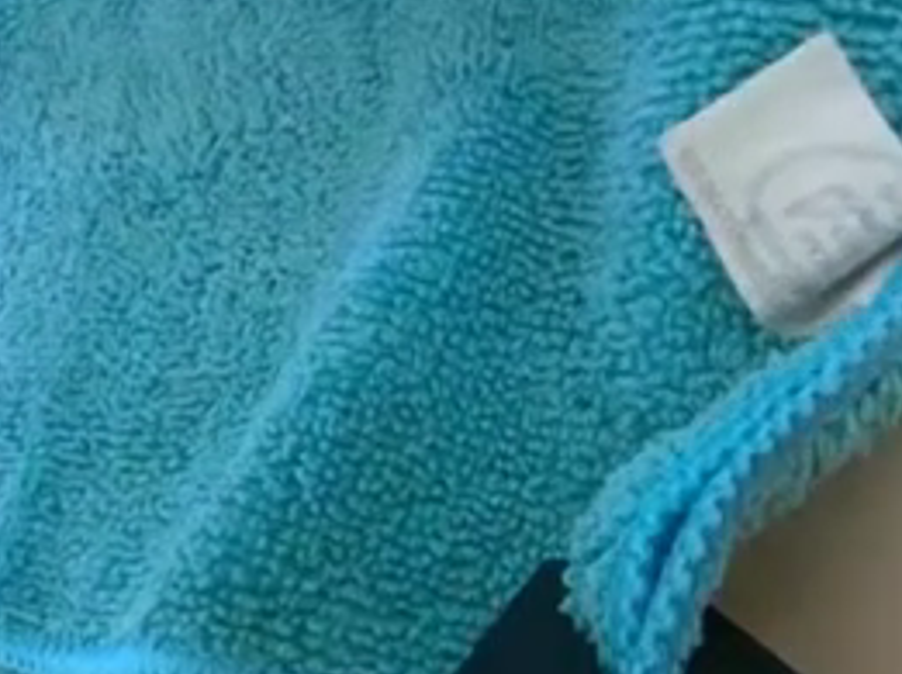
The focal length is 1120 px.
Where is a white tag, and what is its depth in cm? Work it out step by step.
Pixel: (796, 171)
Endpoints: (717, 247), (889, 131)
Size in pixels = sqrt((889 - 717)**2 + (247 - 131)**2) = 207 px
True size ~ 1.9 cm
Depth = focal length * true size / size in pixels = 1120 * 1.9 / 207 = 10.3 cm
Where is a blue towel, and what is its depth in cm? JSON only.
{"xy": [243, 337], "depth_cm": 14.8}
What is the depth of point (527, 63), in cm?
13.3
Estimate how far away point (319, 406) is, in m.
0.127
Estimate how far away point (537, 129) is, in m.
0.129
